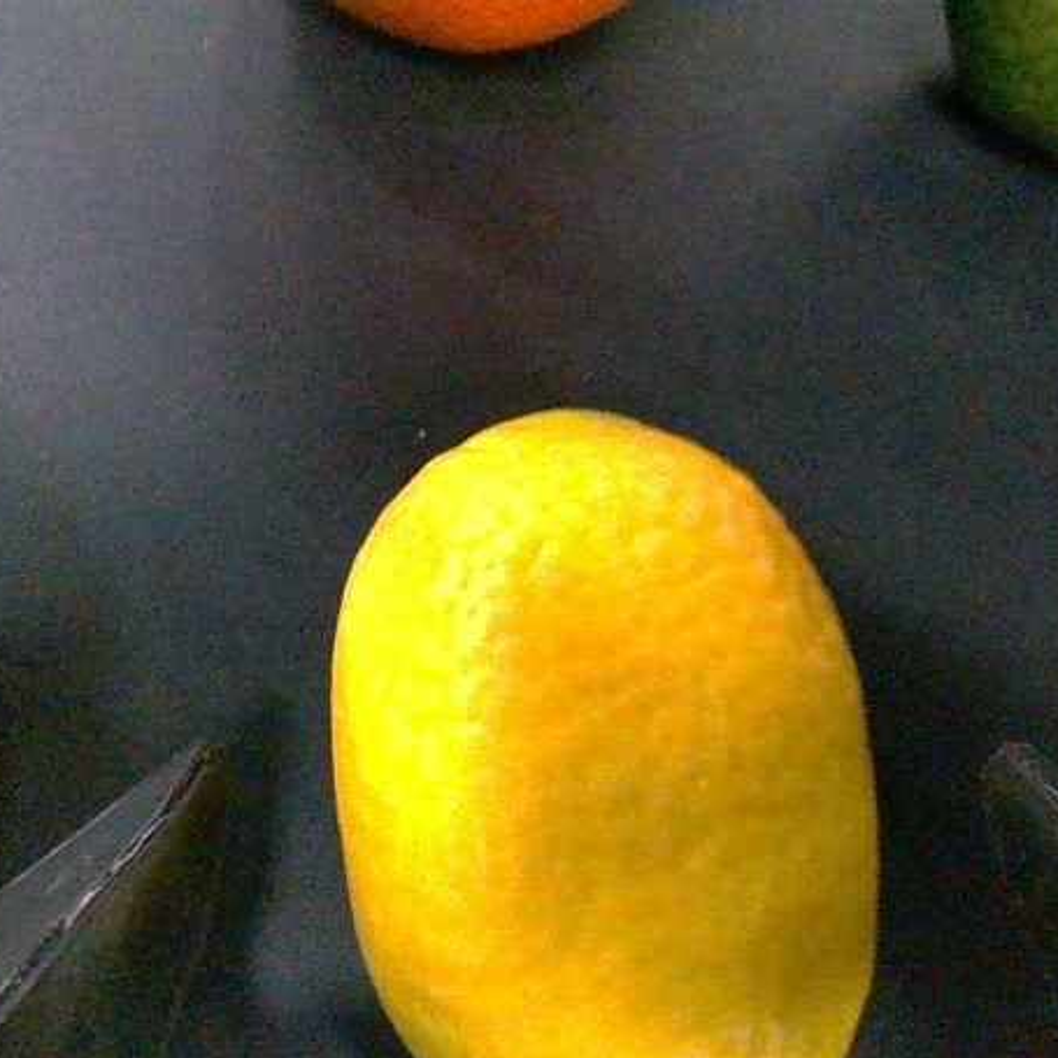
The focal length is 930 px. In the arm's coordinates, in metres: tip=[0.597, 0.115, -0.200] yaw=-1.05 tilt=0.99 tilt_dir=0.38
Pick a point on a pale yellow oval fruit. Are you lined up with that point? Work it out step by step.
Pale yellow oval fruit: pixel (603, 749)
Going straight down, the gripper lands at: (593, 777)
Error right in the picture ≈ -0.006 m
Error up in the picture ≈ -0.003 m
Picture right, in the arm's axes = (cos(yaw), sin(yaw)) = (cos(-1.05), sin(-1.05)) = (0.498, -0.867)
Picture up, in the arm's axes = (-sin(yaw), cos(yaw)) = (0.867, 0.498)
Move = error right × picture right + error up × picture up = -0.006 × (0.498, -0.867) + (-0.003) × (0.867, 0.498) = (-0.006, 0.004) m
Goal = tip + move = (0.597, 0.115) + (-0.006, 0.004) = (0.591, 0.119) m
Distance to move = √((-0.006)² + 0.004²) = 0.007 m
Lined up (within 0.02 m)? 0.007 < 0.02, so yes
